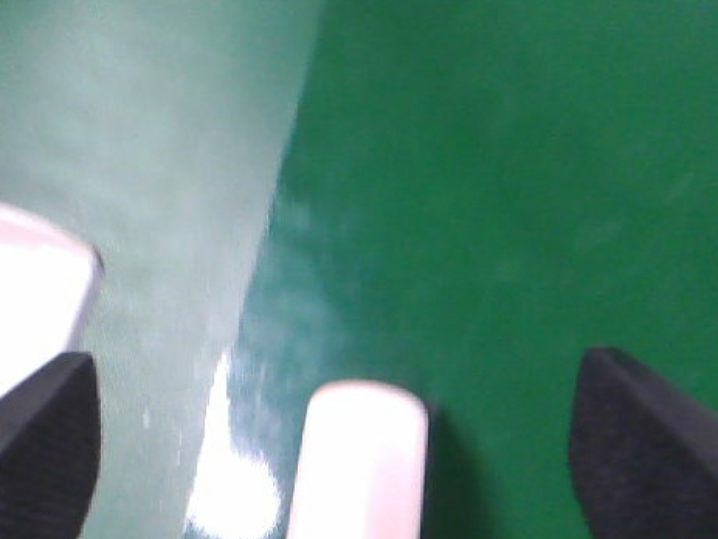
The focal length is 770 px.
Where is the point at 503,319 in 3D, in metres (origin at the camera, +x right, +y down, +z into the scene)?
(0.054, 0.019, 0.293)

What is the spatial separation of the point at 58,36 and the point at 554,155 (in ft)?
0.755

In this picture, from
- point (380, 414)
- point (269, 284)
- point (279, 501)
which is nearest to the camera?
point (380, 414)

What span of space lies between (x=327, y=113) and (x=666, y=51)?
0.140 m

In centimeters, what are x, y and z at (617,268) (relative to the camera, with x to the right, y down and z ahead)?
(9.7, -0.1, 29.3)

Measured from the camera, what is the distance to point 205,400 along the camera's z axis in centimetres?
29.8

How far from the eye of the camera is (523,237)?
30.0 cm

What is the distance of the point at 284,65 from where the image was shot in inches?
13.04

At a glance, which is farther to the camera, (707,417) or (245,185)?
(245,185)

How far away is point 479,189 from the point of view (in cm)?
30.7

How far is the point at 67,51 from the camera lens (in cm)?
34.5

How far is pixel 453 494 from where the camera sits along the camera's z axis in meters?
0.280

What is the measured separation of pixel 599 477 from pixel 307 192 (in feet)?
0.724

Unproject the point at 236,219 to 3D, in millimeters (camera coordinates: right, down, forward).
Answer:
(-50, -21, 315)

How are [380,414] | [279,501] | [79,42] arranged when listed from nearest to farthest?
[380,414] < [279,501] < [79,42]

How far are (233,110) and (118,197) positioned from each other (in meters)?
0.061

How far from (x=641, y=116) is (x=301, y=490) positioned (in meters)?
0.196

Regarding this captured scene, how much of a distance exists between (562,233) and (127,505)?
0.194 metres

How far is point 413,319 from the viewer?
0.297m

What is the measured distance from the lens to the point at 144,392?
30.2 cm

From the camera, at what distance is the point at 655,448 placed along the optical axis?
9.6 centimetres

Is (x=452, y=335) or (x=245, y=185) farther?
(x=245, y=185)

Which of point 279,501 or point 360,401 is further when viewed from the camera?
point 279,501
